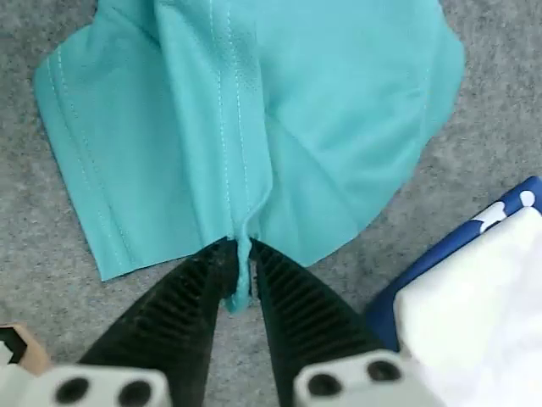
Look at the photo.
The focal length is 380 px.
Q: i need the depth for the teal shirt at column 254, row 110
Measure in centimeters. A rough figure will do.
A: Looks like 16 cm.
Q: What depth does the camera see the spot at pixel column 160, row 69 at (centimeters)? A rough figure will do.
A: The camera is 18 cm from the spot at pixel column 160, row 69.
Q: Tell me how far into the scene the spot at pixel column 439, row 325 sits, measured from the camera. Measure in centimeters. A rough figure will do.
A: It's roughly 21 cm from the lens.
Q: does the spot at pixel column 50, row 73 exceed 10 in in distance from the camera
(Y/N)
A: N
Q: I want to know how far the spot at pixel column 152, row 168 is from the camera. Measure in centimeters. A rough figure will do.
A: The spot at pixel column 152, row 168 sits about 20 cm away.
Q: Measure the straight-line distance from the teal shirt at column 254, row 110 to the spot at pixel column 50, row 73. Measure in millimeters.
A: Close to 97 mm.
